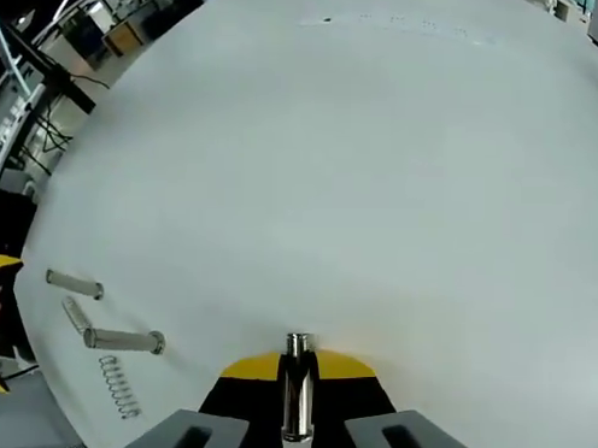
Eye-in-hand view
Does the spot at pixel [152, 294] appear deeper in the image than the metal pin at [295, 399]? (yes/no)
yes
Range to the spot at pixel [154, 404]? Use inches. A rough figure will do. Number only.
5
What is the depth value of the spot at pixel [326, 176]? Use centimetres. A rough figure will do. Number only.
16
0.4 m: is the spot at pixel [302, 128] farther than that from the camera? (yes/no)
no
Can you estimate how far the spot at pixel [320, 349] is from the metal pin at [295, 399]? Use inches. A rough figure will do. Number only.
1
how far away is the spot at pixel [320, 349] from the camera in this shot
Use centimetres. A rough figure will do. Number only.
12
